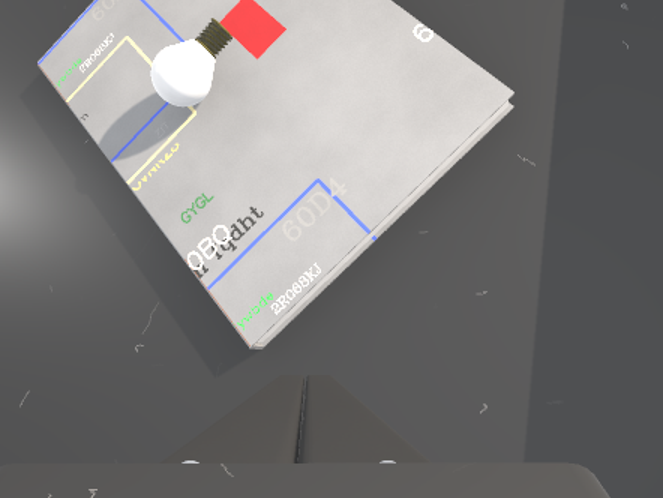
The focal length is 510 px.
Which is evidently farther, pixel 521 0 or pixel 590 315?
pixel 521 0

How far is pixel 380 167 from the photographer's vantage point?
0.757 feet

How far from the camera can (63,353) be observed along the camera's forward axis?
278 mm

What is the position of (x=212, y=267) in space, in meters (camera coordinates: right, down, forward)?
(-0.057, 0.009, 0.246)

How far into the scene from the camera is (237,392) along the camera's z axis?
0.242m

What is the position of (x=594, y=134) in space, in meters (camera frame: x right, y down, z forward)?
(0.110, -0.048, 0.219)

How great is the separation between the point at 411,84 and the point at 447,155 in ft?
0.128

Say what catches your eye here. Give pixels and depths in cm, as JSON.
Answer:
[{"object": "book", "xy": [272, 122], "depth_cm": 25.4}, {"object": "bulb", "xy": [189, 66], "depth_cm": 24.6}]

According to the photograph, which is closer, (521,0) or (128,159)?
(521,0)

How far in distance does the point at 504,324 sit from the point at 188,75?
0.184 meters

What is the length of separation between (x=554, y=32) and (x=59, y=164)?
0.280 meters

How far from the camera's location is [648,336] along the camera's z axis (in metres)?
0.197

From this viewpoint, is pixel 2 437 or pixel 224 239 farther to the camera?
pixel 2 437

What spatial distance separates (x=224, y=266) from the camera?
24.4cm

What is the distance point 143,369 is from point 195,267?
0.062 m

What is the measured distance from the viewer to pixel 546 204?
219mm

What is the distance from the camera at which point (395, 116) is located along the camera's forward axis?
0.234 metres

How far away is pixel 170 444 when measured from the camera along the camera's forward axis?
0.247 meters
